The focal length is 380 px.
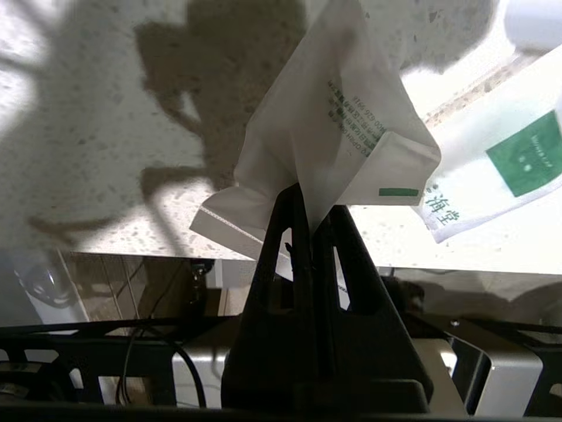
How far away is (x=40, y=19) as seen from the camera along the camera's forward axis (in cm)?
14.8

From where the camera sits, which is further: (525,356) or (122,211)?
(525,356)

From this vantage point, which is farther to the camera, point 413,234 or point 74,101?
point 413,234

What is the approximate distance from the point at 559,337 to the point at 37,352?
536 millimetres

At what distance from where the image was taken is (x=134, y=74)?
0.162 m

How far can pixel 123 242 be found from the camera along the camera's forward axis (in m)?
0.223

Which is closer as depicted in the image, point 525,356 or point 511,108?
point 511,108

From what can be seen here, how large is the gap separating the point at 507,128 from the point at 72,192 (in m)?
0.209

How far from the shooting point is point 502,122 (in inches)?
6.07

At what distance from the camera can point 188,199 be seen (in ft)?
0.668

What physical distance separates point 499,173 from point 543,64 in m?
0.044

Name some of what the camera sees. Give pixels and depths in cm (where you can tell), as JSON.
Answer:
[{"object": "speckled counter", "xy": [18, 147], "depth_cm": 18.4}, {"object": "crumpled white sachet", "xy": [323, 129]}]

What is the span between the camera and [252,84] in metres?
0.165

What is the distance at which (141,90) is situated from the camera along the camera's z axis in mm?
166

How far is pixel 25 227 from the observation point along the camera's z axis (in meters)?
0.216

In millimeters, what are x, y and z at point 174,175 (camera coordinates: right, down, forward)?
(-54, -18, 194)

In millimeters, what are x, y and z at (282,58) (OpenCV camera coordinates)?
(0, -63, 158)

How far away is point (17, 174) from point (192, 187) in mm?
90
